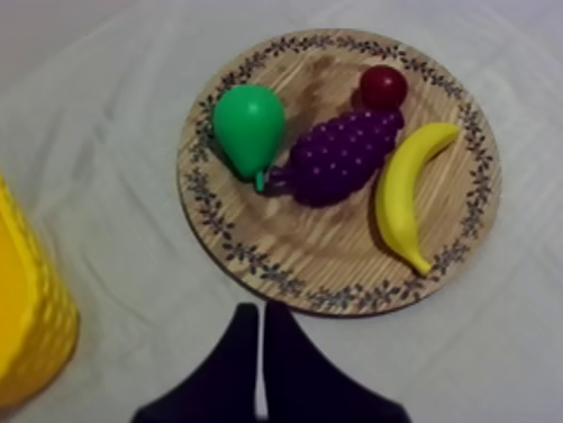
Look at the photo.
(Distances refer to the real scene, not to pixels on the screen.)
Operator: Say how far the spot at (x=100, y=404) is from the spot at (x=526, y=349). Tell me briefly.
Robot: Straight line: 0.393 m.
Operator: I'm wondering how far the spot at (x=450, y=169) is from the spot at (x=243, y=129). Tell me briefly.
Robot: approx 0.208 m
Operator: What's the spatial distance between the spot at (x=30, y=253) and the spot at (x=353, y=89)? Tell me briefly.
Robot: roughly 0.362 m
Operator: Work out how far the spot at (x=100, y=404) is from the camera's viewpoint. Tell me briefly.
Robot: Somewhere near 0.346 m.
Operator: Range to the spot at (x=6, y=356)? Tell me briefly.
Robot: Close to 0.267 m.
